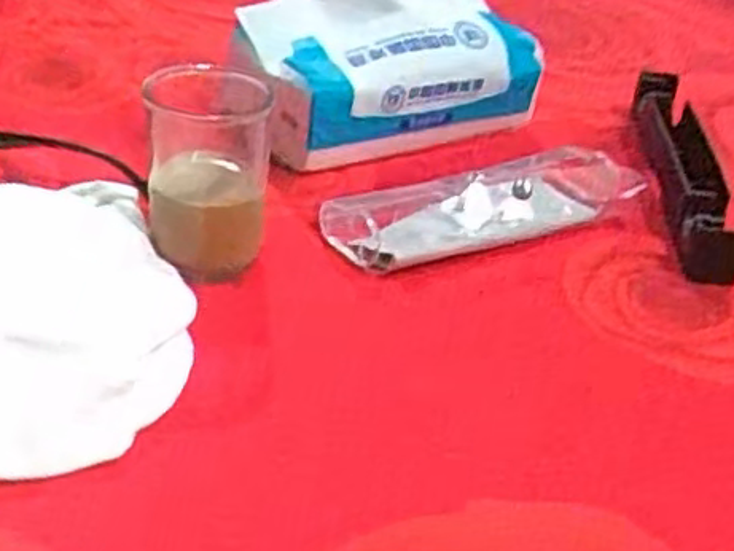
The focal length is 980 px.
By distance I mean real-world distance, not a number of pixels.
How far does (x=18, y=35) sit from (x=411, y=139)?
279 millimetres

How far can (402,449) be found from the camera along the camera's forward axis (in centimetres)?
34.3

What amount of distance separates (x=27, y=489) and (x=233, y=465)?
6.7 cm

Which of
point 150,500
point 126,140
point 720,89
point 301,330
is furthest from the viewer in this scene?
point 720,89

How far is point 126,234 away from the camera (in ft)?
1.318

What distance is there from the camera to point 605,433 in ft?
1.182

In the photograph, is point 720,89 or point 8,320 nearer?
point 8,320

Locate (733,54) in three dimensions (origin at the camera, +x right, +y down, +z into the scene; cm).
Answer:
(26.0, -15.6, 69.8)

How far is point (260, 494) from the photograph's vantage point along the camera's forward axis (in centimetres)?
32.8

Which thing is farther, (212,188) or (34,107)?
(34,107)

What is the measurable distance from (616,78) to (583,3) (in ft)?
0.410

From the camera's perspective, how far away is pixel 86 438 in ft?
1.076

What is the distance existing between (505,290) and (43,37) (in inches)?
14.56

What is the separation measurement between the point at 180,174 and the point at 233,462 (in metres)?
0.137

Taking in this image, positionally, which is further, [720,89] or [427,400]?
[720,89]

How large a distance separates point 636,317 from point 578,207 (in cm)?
8.4

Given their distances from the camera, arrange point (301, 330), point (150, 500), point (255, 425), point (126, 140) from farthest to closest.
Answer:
point (126, 140) > point (301, 330) > point (255, 425) > point (150, 500)

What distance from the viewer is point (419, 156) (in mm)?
537

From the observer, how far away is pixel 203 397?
365 mm

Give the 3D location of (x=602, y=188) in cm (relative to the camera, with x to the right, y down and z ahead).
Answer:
(11.8, -4.4, 49.4)

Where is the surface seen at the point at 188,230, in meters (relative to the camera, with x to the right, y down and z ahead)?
(-0.074, -0.019, 0.406)

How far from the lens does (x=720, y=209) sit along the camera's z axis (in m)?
0.457

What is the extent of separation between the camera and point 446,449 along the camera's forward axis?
343 mm
